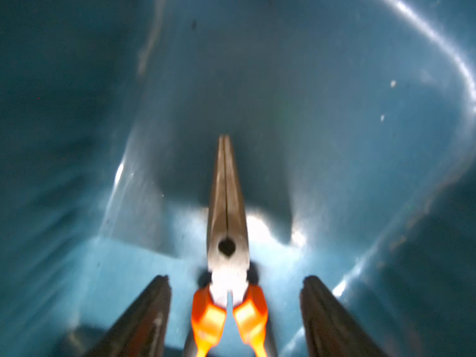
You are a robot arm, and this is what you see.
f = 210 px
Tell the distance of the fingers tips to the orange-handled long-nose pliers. 14 millimetres away.
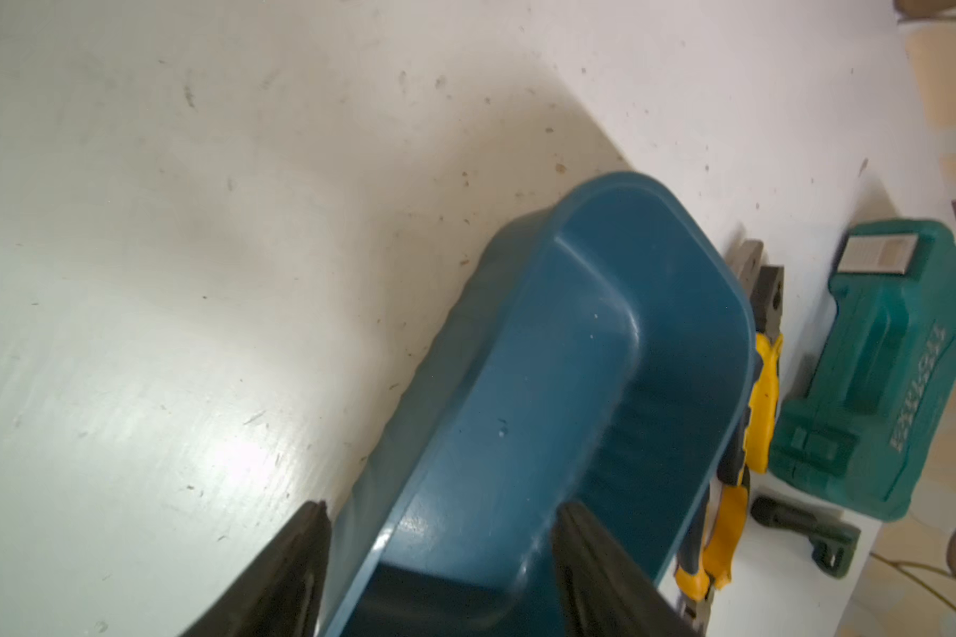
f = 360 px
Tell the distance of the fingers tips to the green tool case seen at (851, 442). 399 millimetres away.
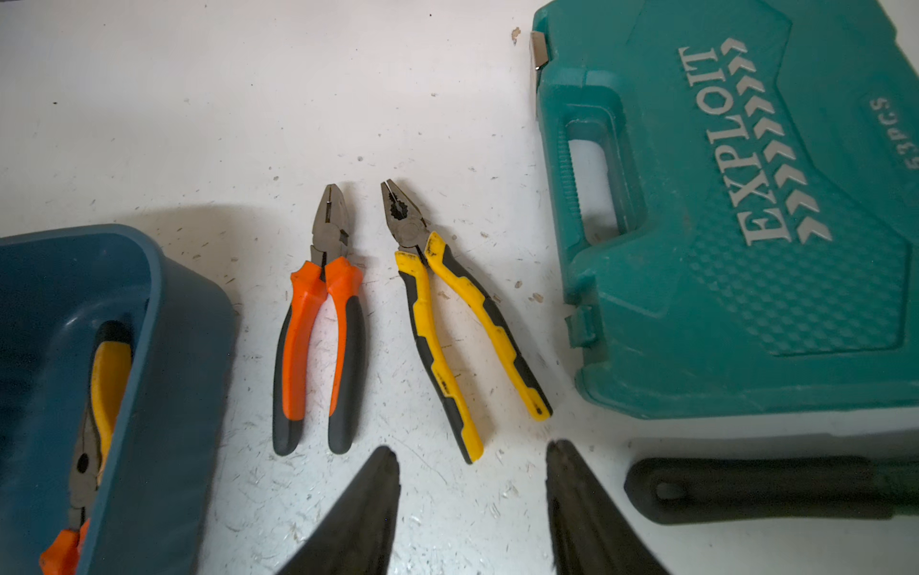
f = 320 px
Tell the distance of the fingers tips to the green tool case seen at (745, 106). 214 millimetres away.
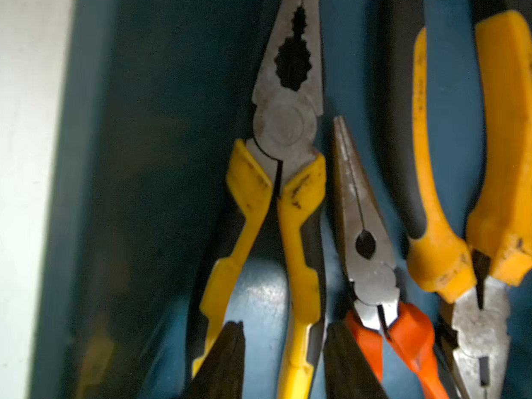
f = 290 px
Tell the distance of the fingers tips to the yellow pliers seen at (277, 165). 53 millimetres away.
